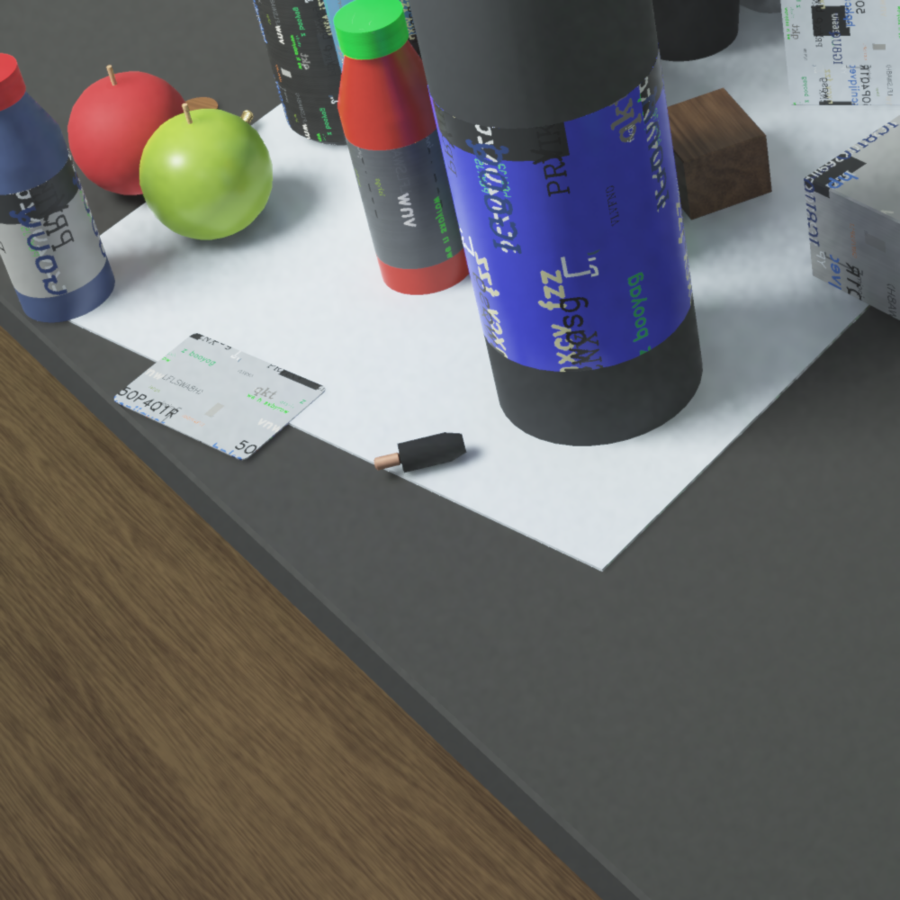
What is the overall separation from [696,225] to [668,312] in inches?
5.45

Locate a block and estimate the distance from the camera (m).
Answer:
(717,154), 0.942 m

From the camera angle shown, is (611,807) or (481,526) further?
(481,526)

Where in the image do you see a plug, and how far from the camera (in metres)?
(424, 452), 0.856 metres

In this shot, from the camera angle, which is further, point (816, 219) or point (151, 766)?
point (151, 766)

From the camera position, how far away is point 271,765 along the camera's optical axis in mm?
1634

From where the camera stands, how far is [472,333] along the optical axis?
92.7cm

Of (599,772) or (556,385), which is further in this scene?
(556,385)

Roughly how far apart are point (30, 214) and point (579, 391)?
28.3 cm

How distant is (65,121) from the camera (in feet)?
3.734

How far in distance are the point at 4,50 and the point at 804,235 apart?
0.519 m

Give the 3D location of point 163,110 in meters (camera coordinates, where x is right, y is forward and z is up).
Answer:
(-0.142, 1.032, 0.168)

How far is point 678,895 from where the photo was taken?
0.684 metres

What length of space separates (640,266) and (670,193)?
3.0 cm

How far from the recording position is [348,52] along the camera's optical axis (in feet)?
2.906

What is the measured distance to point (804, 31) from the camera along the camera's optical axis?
0.985 meters

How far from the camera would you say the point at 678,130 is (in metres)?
0.959

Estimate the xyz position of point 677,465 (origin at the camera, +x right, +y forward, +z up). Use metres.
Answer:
(0.091, 0.837, -0.006)

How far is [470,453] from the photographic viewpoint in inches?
34.12
